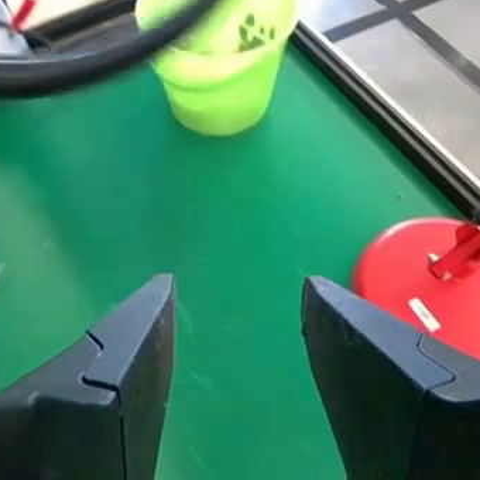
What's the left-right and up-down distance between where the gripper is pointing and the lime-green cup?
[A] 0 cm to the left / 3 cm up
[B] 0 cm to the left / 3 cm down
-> [A] 0 cm to the left / 3 cm up
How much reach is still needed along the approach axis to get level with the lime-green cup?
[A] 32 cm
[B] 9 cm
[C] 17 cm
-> [A] 32 cm
